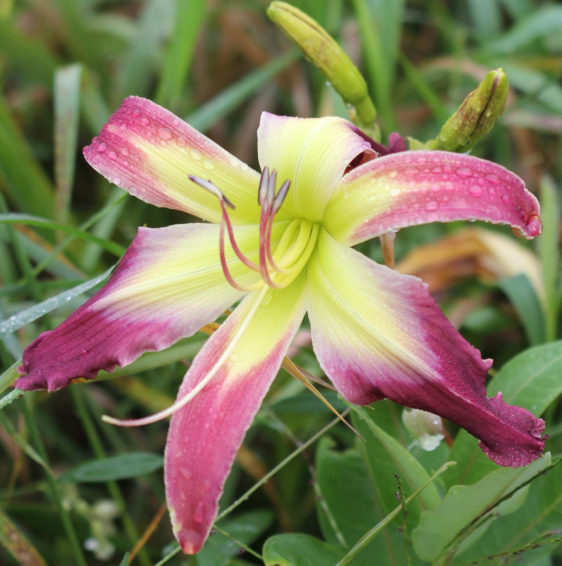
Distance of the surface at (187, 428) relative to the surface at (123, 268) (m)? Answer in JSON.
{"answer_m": 0.057}
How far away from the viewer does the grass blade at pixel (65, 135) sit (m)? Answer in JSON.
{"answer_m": 0.414}
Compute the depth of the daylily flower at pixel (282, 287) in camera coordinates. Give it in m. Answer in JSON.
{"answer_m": 0.258}
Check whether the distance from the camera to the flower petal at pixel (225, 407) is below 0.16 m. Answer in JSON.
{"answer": false}
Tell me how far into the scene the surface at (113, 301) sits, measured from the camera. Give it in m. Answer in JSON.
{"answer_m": 0.260}
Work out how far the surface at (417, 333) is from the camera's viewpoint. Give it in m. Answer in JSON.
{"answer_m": 0.239}
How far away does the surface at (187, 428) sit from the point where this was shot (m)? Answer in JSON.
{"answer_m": 0.240}
